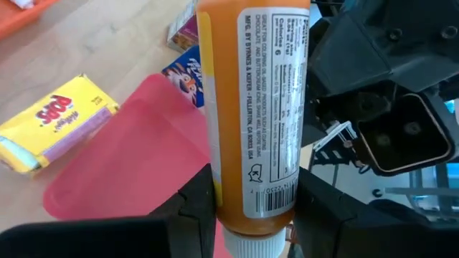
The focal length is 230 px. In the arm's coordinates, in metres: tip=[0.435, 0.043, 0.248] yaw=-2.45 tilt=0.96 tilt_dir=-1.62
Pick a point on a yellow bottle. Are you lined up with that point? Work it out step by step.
Yellow bottle: pixel (250, 107)
Spot straight below the gripper: (99, 190)
Gap right in the image ≈ -0.037 m (measured parallel to the ground, though from here the point appears right of the landing spot)
Gap up in the image ≈ 0.012 m
Image right, in the arm's axes = (cos(yaw), sin(yaw)) = (cos(-2.45), sin(-2.45)) = (-0.770, -0.638)
Image up, in the arm's axes = (-sin(yaw), cos(yaw)) = (0.638, -0.770)
Move = gap right * image right + gap up * image up = -0.037 * (-0.770, -0.638) + 0.012 * (0.638, -0.770) = (0.036, 0.014) m
Target = tip + move = (0.435, 0.043) + (0.036, 0.014) = (0.471, 0.057) m
Length of the move = sqrt(0.036^2 + 0.014^2) = 0.039 m
Lined up (within 0.02 m)? 0.039 >= 0.02, so no
